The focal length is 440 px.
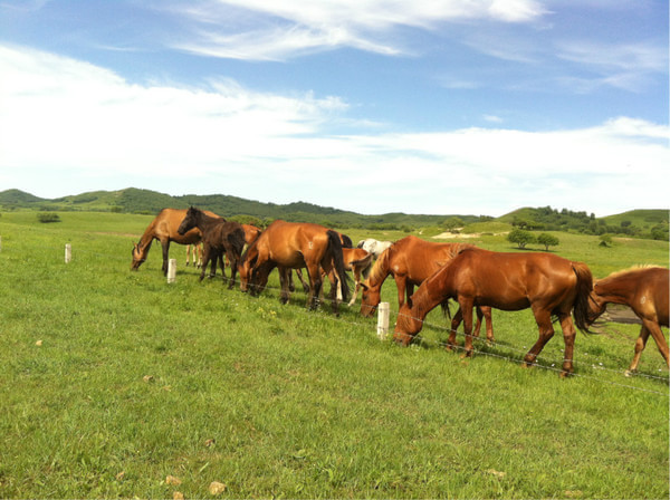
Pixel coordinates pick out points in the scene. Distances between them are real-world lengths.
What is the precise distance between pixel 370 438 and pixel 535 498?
1.96 meters

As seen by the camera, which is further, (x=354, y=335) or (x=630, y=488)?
(x=354, y=335)

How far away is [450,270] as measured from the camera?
1034 cm

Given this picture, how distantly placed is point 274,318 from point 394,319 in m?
4.38

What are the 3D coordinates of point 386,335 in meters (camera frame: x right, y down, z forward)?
(1.28, 2.10, 10.69)

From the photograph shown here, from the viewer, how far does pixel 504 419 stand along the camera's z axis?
6.62m

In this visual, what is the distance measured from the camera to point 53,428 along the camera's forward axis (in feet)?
17.4

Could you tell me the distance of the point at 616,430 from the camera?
6.68 metres

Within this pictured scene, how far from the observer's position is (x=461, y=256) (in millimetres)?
10492

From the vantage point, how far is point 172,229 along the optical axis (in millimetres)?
19078

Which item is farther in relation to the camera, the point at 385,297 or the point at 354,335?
the point at 385,297

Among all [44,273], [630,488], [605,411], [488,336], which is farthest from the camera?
[44,273]

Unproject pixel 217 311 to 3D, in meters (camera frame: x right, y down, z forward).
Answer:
(-3.21, 1.69, 11.86)

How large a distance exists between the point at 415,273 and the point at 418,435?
7.48m

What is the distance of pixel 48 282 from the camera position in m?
13.8

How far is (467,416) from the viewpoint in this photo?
654cm

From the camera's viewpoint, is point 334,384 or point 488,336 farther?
point 488,336

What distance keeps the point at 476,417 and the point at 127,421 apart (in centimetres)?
491

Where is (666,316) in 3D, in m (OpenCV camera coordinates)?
(7.57, 1.52, 9.95)

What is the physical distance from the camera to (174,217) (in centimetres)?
1909

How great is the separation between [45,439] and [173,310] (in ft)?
21.7

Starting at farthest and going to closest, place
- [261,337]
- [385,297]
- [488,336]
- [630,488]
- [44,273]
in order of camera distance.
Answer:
[385,297] > [44,273] > [488,336] > [261,337] > [630,488]

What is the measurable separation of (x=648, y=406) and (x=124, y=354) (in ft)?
31.3
